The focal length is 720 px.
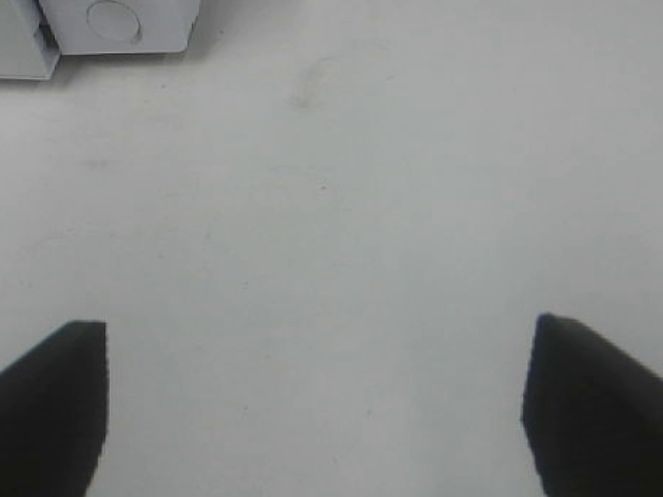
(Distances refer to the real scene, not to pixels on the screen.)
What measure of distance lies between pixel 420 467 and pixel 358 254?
12.4 centimetres

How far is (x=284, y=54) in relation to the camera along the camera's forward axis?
52.4 cm

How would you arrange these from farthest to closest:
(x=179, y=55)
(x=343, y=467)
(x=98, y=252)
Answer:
(x=179, y=55) > (x=98, y=252) > (x=343, y=467)

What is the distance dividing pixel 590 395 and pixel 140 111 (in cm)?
44.6

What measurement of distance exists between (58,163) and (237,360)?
193 mm

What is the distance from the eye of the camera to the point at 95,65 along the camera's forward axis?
0.525 m

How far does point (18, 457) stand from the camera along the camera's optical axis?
0.088 m

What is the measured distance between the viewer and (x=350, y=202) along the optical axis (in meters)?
0.445

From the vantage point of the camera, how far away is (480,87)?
0.497m

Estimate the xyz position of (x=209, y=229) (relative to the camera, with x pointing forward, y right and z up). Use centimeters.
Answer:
(43.8, -7.4, 1.1)

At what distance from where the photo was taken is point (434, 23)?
537 millimetres

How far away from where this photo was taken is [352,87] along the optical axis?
0.501 meters

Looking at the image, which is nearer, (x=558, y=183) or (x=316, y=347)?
(x=316, y=347)

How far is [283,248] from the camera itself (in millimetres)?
429

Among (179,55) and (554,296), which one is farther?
(179,55)

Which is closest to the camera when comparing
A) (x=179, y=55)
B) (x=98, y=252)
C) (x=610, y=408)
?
(x=610, y=408)

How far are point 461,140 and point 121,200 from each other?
223 millimetres

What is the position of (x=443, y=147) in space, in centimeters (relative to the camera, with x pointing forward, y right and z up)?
(46.8, 7.3, 6.6)

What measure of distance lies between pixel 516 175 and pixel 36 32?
34.3 centimetres

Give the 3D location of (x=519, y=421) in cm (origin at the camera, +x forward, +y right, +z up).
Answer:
(36.7, 9.2, -8.4)

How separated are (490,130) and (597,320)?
0.145m

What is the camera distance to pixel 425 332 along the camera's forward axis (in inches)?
15.57
